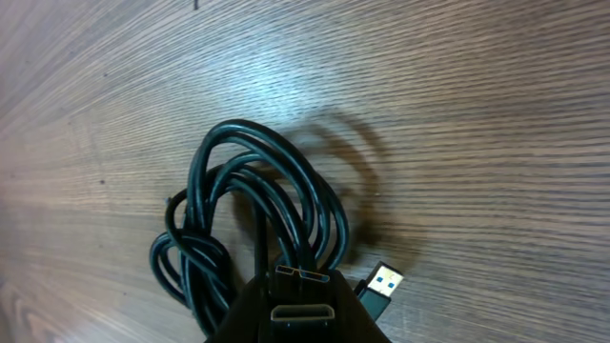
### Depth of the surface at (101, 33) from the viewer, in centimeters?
25.2 centimeters

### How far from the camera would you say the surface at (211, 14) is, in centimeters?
18.3 centimeters

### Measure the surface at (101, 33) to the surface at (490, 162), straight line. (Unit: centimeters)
29.4 centimeters

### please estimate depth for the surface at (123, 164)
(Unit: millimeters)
274 millimeters

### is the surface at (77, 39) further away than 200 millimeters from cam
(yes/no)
Yes

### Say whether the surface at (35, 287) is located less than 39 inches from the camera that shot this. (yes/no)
Yes

